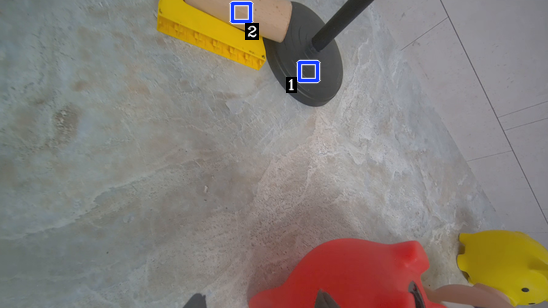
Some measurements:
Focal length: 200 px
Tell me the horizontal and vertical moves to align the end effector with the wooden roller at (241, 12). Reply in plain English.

To center the wooden roller at (241, 12) on the tool axis, the gripper moves 0.7 inches to the left and 5.1 inches up.

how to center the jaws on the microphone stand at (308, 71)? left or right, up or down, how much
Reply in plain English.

Relative to where the gripper currently aims, the microphone stand at (308, 71) lies 2.0 inches to the right and 3.5 inches up.

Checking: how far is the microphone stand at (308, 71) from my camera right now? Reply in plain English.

The distance from the camera to the microphone stand at (308, 71) is 8.8 inches.

